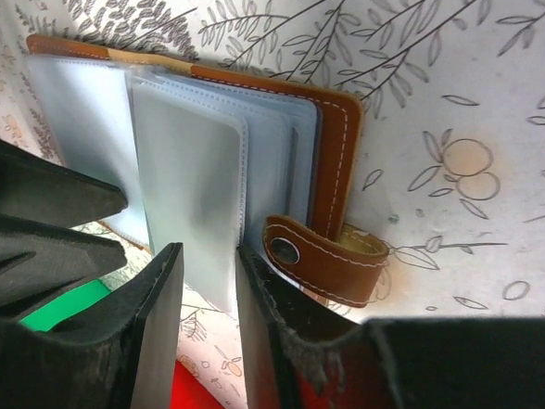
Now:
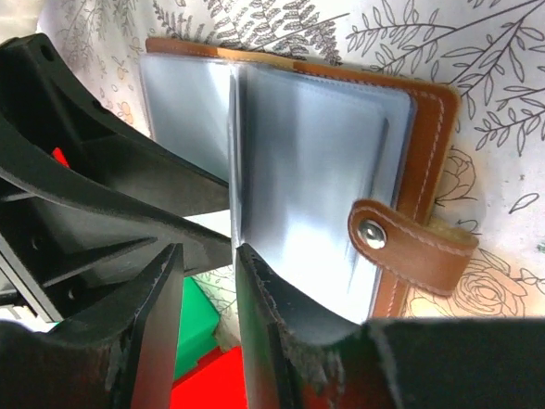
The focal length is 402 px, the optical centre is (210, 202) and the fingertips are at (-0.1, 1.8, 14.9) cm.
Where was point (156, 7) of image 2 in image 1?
[19, 12]
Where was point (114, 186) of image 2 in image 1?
out of view
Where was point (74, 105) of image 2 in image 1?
out of view
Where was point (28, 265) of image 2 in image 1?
out of view
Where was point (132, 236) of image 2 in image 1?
[7, 254]
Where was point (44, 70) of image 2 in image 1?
out of view
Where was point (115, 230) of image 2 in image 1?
out of view
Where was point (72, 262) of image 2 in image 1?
out of view
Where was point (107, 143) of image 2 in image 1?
out of view
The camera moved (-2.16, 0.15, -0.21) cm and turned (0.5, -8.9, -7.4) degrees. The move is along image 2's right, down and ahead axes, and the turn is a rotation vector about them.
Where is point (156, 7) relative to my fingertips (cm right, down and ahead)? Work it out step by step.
In image 1: (19, 12)
Lens distortion: small
Corrected for the turn = (19, 12) rotated by (-0.5, 8.9, 7.4) degrees = (115, 8)
Parallax in x = 115 - 156 = -41 px
Pixels from centre = 115 - 210 = -95 px
Depth = (focal length · move right - pixels from centre · move ahead) / parallax = (402 · (-2.16) - (-95) · (-0.21)) / (-41) = (-868.32 - 19.95) / (-41) = -888.27 / (-41) = 21.7 cm
Right of the camera = (x - centre x) · depth / focal length = (156 - 210) · 21.7 / 402 = -2.9 cm
Down from the camera = (y - centre y) · depth / focal length = (7 - 202) · 21.7 / 402 = -10.5 cm
From the fingertips = (right, down, depth) - fingertips = (-2.9, -10.5, 21.7) - (-0.1, 1.8, 14.9) = (-2.8, -12.3, 6.8) cm
Between the fingers? no
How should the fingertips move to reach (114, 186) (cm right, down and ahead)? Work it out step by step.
In image 1: out of view, so can't triangulate
Depth ≈ 20.2 cm
Right of the camera = (x - centre x) · depth / focal length = (114 - 210) · 20.2 / 402 = -4.8 cm
Down from the camera = (y - centre y) · depth / focal length = (186 - 202) · 20.2 / 402 = -0.8 cm
From the fingertips = (right, down, depth) - fingertips = (-4.8, -0.8, 20.2) - (-0.1, 1.8, 14.9) = (-4.7, -2.6, 5.3) cm
Between the fingers? no
